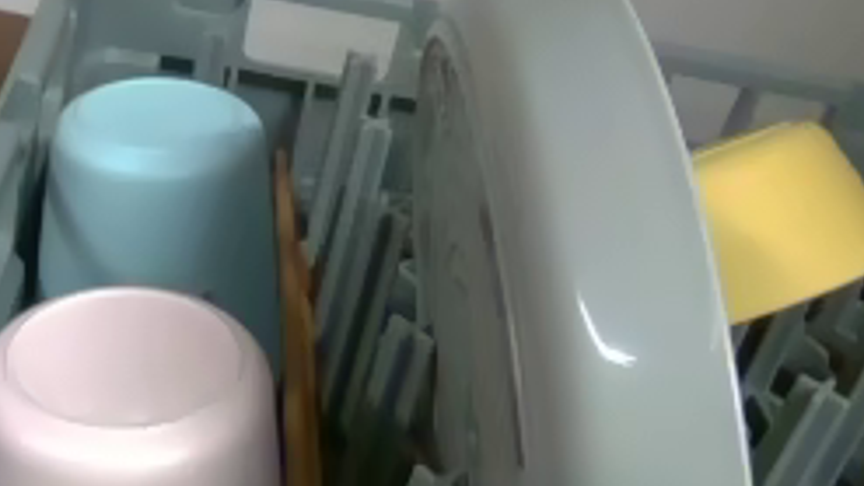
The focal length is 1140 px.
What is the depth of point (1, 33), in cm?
59.2
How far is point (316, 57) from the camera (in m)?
0.49
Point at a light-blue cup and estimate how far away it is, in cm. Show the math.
Pixel: (155, 176)
Edge pixels: (43, 223), (271, 223)
Size in the image = 271 - 43 = 228 px
Physical size ≈ 6.2 cm
Depth = focal length × physical size / size in the image = 1140 × 6.2 / 228 = 31.0 cm
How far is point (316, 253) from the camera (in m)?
0.42
